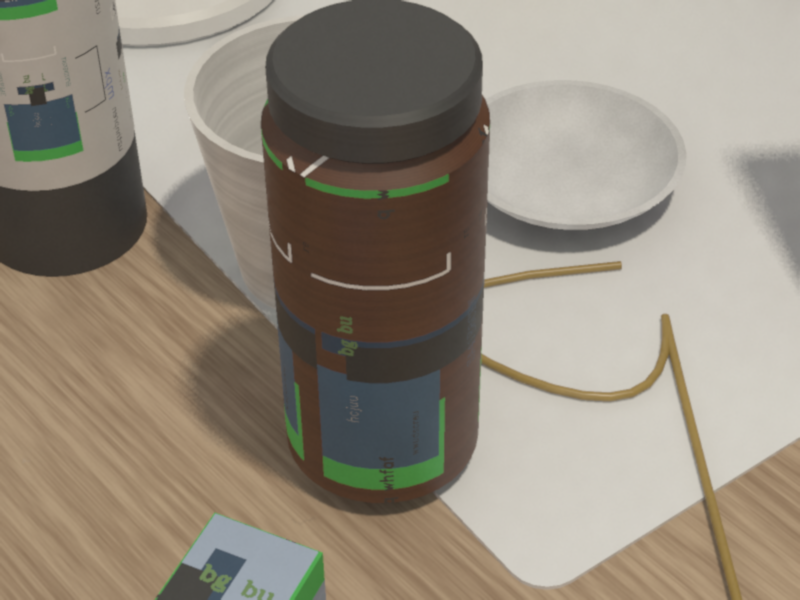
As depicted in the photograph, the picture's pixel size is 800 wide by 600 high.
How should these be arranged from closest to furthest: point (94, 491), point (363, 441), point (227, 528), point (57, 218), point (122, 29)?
point (227, 528), point (363, 441), point (94, 491), point (57, 218), point (122, 29)

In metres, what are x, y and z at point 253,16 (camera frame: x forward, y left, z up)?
(0.690, 0.063, 0.121)

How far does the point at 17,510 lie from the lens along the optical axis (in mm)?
497

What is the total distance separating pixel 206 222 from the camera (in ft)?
1.95

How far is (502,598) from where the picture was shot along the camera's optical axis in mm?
472

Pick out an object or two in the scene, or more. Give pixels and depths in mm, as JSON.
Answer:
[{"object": "jar", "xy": [378, 243], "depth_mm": 416}]

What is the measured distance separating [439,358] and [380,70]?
0.291 feet

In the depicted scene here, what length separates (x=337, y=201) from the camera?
16.08 inches

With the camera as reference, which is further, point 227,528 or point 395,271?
point 395,271

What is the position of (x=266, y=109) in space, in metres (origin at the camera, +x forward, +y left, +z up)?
(0.427, 0.035, 0.050)

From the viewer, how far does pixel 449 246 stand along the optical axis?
426mm

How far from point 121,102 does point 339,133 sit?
175 mm

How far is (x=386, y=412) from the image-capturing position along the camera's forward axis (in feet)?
1.51

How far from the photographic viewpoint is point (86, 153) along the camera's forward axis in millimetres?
543

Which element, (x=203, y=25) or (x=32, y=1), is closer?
(x=32, y=1)

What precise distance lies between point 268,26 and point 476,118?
15.2 centimetres

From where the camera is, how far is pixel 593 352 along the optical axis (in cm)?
54.3

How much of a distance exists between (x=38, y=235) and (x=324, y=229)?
179 millimetres
